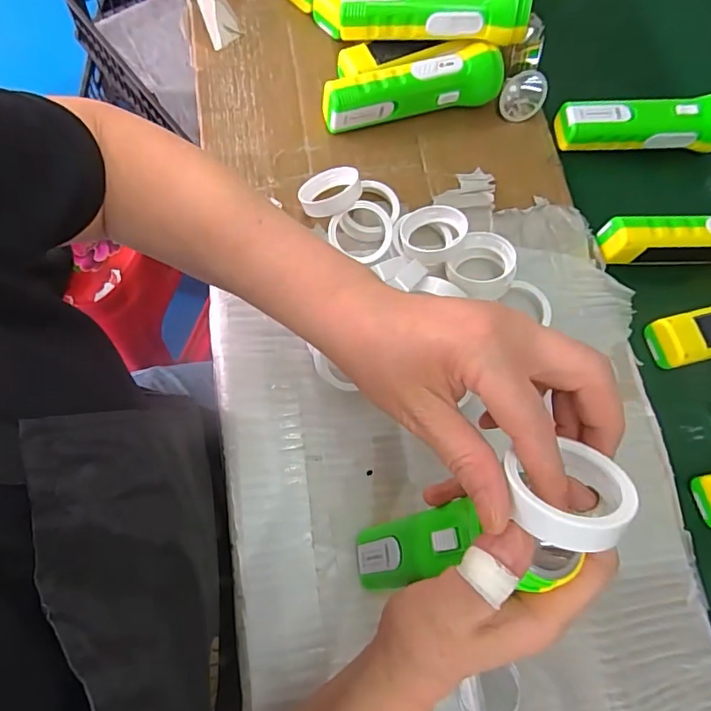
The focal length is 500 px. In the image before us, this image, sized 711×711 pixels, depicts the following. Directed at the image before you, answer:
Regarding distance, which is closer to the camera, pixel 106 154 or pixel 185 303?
pixel 106 154

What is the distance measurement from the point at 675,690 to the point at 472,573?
257 millimetres

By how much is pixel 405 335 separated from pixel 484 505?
0.078 m

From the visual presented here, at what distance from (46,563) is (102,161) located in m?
0.219

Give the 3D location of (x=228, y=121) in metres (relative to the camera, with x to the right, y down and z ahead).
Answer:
(-0.117, -0.212, 0.451)

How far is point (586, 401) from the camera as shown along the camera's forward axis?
0.228 metres

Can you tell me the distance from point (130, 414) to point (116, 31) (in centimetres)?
124.3

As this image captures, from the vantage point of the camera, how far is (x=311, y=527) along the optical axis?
35.8cm

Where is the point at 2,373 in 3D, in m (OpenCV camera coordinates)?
(-0.141, 0.007, 0.188)

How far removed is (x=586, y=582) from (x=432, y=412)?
0.102m

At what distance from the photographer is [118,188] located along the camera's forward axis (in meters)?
0.284

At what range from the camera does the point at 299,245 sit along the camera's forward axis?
273 mm

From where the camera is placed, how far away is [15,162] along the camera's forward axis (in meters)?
0.221

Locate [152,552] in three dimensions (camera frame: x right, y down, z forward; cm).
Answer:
(-9.0, 8.7, 21.3)

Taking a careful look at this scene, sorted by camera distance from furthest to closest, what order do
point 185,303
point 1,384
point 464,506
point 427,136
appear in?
point 185,303 → point 427,136 → point 464,506 → point 1,384

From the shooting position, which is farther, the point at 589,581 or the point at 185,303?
the point at 185,303

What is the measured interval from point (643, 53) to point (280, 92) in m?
0.508

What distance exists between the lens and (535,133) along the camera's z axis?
492 millimetres

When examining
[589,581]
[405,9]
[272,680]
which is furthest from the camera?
[405,9]

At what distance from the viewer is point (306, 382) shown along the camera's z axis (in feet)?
1.259

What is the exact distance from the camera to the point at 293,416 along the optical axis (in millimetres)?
376

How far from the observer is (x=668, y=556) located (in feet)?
1.255

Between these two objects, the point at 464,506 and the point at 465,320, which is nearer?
the point at 465,320
